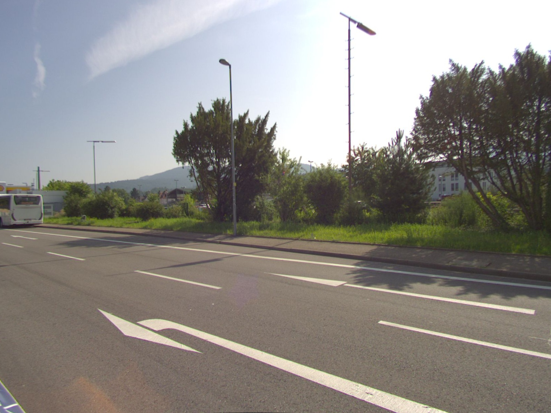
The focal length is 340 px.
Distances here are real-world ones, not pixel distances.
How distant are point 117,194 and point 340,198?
2445 cm

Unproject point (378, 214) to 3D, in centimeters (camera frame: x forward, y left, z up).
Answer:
(1673, -488, -37)

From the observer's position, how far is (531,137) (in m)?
10.4

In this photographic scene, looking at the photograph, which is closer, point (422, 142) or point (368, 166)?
point (422, 142)

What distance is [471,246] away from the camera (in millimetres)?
9881

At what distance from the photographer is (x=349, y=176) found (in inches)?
682

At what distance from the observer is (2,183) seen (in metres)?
44.6

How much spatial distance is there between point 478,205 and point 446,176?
2042mm

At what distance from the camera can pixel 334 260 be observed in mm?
9757

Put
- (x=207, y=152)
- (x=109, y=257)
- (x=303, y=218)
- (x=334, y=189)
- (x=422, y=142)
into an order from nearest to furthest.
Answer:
(x=109, y=257) → (x=422, y=142) → (x=334, y=189) → (x=303, y=218) → (x=207, y=152)

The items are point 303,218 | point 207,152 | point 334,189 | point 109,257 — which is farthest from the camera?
point 207,152

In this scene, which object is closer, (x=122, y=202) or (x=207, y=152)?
(x=207, y=152)

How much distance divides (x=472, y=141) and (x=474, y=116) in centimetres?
76

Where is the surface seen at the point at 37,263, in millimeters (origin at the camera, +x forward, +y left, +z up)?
(9568, 6890, -1610)

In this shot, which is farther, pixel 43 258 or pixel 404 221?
pixel 404 221

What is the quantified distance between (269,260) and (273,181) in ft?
29.2

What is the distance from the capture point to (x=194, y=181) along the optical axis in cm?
2196

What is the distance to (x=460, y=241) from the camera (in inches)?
419

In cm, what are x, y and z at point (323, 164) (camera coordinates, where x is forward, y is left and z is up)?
(1780, -242, 210)

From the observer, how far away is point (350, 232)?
13.9 metres

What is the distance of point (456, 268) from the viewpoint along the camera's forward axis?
26.9 feet

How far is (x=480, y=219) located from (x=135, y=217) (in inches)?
1138

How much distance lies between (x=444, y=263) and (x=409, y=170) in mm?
8194
